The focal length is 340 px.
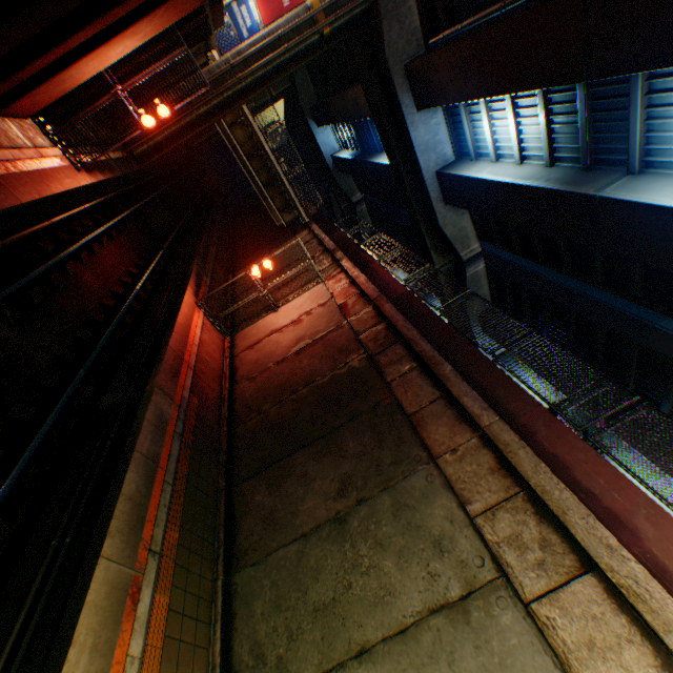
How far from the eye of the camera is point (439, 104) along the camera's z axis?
16.0m

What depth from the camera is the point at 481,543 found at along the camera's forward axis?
5.15 meters

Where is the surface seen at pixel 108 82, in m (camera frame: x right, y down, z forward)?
(-6.63, -7.40, 9.80)

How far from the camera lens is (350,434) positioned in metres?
7.83

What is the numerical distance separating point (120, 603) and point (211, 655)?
201cm

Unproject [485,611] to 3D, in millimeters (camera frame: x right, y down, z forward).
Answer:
(2014, 3722, 4555)

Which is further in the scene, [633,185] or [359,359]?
[633,185]

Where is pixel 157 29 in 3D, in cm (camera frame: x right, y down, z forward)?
(-476, -814, 894)

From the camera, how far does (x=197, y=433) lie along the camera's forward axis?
8664 millimetres

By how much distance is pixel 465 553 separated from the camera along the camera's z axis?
203 inches

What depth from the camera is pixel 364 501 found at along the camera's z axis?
6.54 meters

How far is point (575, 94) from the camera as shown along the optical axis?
37.8 feet

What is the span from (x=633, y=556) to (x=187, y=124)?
2101 centimetres

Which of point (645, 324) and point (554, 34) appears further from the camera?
point (645, 324)

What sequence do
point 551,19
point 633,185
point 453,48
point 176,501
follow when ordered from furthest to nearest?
point 453,48 → point 633,185 → point 551,19 → point 176,501

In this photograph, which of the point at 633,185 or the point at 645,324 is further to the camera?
the point at 645,324

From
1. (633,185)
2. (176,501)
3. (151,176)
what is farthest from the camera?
(151,176)

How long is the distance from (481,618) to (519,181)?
15.2m

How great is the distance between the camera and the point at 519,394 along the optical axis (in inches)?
268

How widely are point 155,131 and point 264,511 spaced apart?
17374mm

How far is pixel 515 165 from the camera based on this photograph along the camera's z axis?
50.5ft

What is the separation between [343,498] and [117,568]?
3813mm

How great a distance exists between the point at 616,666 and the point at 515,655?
1.02 m
